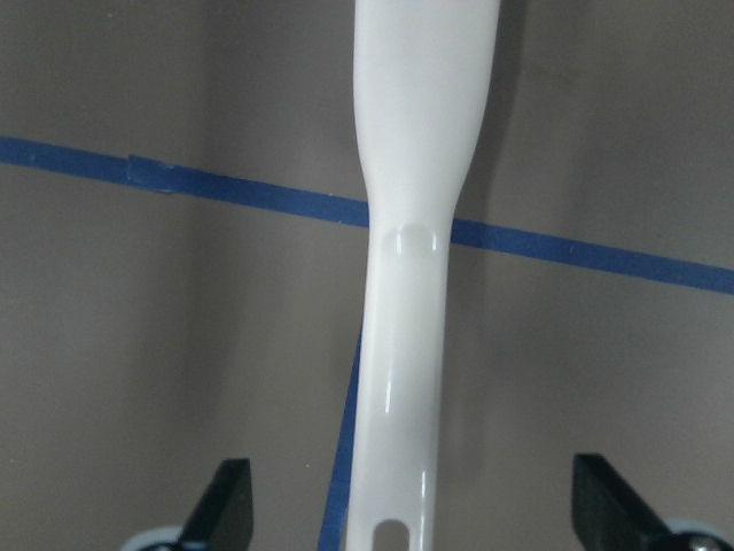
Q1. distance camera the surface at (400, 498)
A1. I'd estimate 16.0 cm.

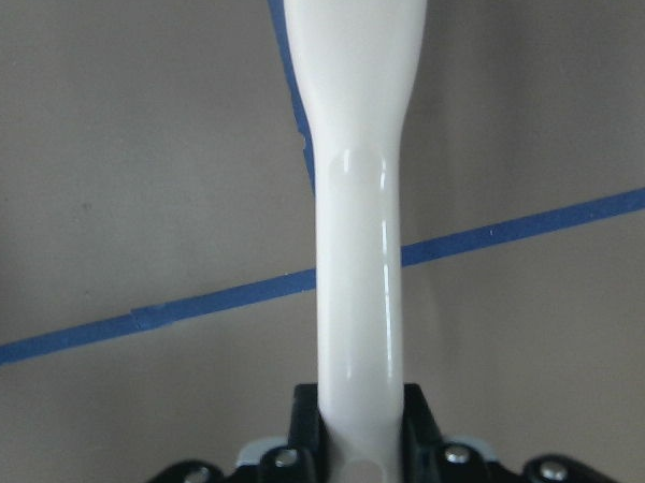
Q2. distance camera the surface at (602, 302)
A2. I'd estimate 23.7 cm.

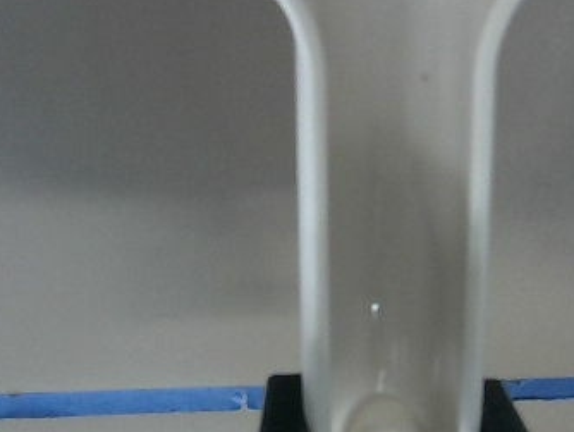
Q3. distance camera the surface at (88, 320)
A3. I'd estimate 22.4 cm.

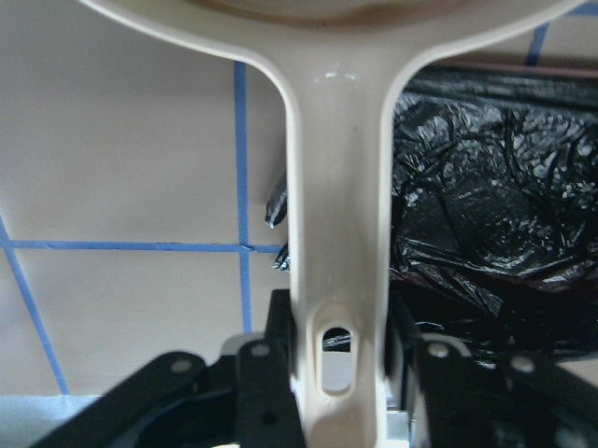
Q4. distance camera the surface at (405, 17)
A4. I'd estimate 13.9 cm.

